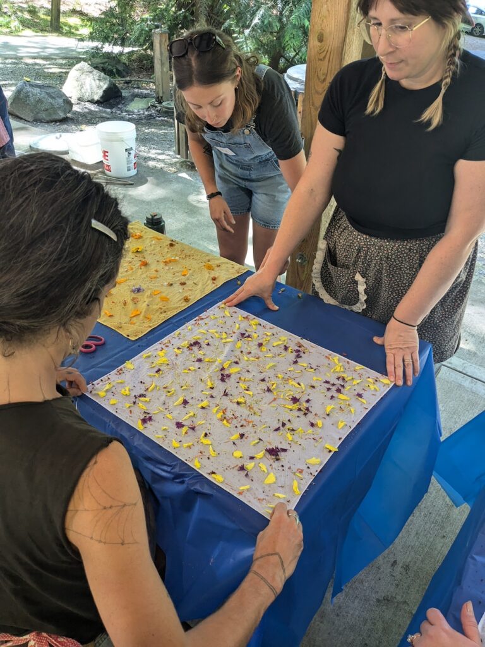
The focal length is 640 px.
Prompt: What's the actual width across the woman with dark wavy hair seen at (239, 138) in metres?
Response: About 0.36 meters.

Prompt: What's the real length of the white plastic bucket seen at (118, 147), longest dimension in metres?
Response: Best guess, 0.36 meters.

Prompt: Estimate the actual length of the eyeglasses seen at (391, 32). [metres]
Response: It's about 0.15 meters long.

Prompt: In the real world, how long is the sunglasses on head in metres?
Response: Best guess, 0.15 meters.

Prompt: Which of the woman with dark wavy hair seen at (239, 138) and the eyeglasses seen at (391, 32) is the camera farther from?
Response: The woman with dark wavy hair is further.

Prompt: Depth reading at the white fabric sheet in metres?
Response: That's 1.46 meters.

